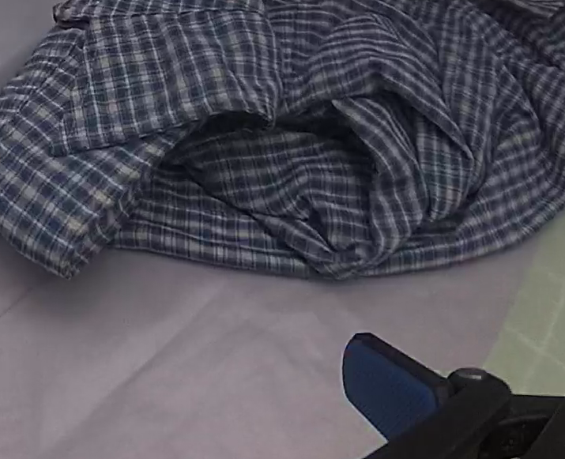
**Say the depth of the point at (1,256). (Unit: mm) Just the number.**
236

**Which one's nearer, the point at (374,434) or the point at (246,174)?**
point at (374,434)

**How far is the point at (309,177) from where the picture was taken? (Unit: mm) Just the number.**
283

**Give the depth of the point at (344,117) relative to the camera. (Unit: mm) Just the number.**
274

**Less than 100mm from the camera: is that where the point at (129,145) is?**
No.

**Distance of the point at (255,295) from the lens? (Unit: mm) Just the number.**
243

